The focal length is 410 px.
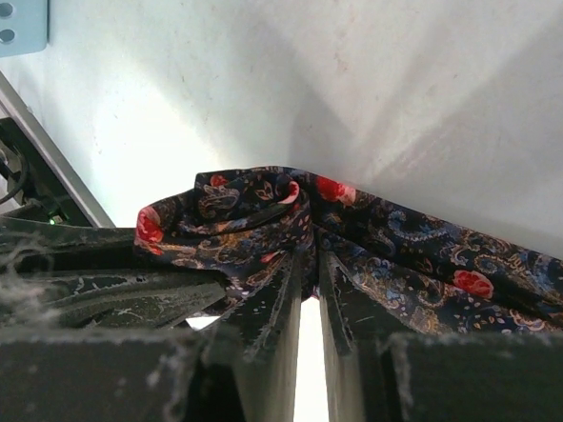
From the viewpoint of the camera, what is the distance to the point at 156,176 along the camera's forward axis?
227mm

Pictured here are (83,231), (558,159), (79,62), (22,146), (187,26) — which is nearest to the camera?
(558,159)

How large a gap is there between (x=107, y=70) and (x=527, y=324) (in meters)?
0.22

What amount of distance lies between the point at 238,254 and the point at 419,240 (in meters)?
0.06

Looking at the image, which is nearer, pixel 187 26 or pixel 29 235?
pixel 29 235

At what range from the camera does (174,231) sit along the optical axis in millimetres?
127

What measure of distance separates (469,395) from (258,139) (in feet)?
0.46

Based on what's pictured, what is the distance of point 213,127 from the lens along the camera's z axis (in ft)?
0.59

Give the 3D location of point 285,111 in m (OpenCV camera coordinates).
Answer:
(0.002, -0.036, 0.150)

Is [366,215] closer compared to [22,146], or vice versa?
[366,215]

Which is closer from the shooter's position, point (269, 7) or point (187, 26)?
point (269, 7)

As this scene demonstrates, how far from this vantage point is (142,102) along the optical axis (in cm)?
20.8

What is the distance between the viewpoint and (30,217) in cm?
30.9

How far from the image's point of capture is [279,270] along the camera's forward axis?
12.6 centimetres

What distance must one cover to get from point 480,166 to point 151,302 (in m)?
0.10

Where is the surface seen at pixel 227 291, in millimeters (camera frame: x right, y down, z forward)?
(-17, 26, 134)

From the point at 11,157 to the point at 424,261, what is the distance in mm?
322

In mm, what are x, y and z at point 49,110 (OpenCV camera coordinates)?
(-155, -67, 285)

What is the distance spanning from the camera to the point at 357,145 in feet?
0.44

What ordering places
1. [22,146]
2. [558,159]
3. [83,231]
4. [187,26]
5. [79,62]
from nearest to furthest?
[558,159]
[83,231]
[187,26]
[79,62]
[22,146]

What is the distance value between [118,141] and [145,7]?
0.278 ft

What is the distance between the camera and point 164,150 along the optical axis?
0.21 m

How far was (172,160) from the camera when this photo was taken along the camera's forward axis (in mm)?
211
